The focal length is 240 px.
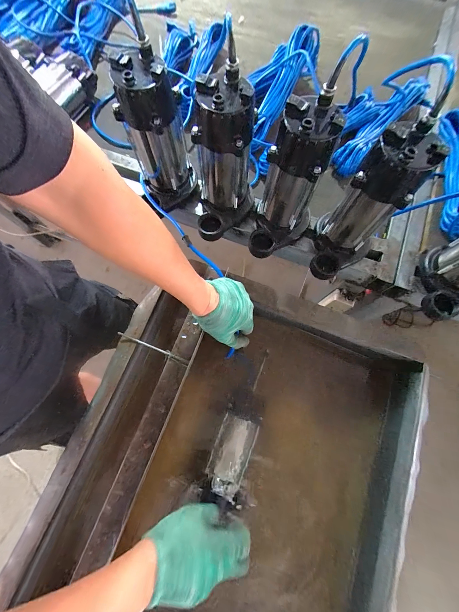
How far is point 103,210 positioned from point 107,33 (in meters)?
0.978

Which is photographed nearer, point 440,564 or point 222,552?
point 222,552

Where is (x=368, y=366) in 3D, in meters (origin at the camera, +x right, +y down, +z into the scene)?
(0.330, 0.144, 0.574)

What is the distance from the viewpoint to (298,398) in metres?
0.588

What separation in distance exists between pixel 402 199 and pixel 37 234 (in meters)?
1.630

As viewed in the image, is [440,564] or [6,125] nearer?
[6,125]

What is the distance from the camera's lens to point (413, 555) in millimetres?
1249

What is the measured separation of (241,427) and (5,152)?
0.545m

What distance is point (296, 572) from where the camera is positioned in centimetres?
47.4

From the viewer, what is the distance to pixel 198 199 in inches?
22.56

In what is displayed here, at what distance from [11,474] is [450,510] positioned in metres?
2.111

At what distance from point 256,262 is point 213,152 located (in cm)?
86.0

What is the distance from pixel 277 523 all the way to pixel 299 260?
0.584m

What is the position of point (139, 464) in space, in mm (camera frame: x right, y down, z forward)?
(-157, 276, 423)

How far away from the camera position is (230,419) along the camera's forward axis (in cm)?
53.5

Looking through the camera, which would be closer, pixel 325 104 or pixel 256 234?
pixel 325 104

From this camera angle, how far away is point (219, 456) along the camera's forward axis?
19.92 inches

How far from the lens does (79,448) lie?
0.430 metres

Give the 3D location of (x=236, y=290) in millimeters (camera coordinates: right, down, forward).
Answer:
(12, -28, 444)

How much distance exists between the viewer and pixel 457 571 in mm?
1154

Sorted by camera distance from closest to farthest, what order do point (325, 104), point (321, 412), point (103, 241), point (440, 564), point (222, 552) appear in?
point (103, 241) → point (222, 552) → point (325, 104) → point (321, 412) → point (440, 564)

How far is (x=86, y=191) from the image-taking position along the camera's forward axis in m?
0.222

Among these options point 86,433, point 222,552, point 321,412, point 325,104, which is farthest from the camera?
point 321,412
